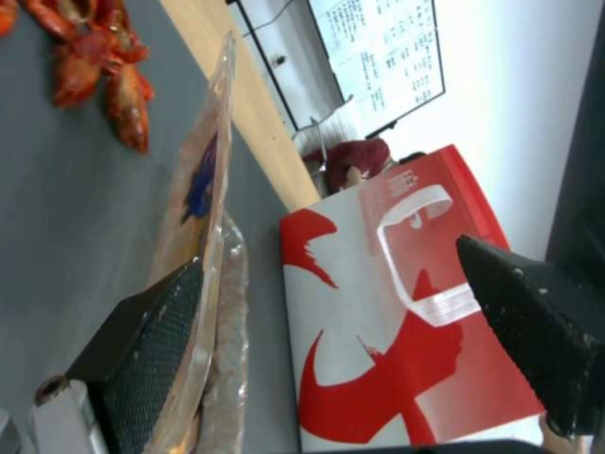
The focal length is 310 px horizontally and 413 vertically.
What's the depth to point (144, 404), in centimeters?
Approximately 7.7 cm

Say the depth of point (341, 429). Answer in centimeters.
Approximately 36.2 cm

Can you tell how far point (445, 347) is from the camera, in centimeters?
Approximately 33.9 cm

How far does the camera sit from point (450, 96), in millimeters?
Approximately 2862 mm

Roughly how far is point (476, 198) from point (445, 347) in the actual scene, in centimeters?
Approximately 14.1 cm

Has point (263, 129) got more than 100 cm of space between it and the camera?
Nope

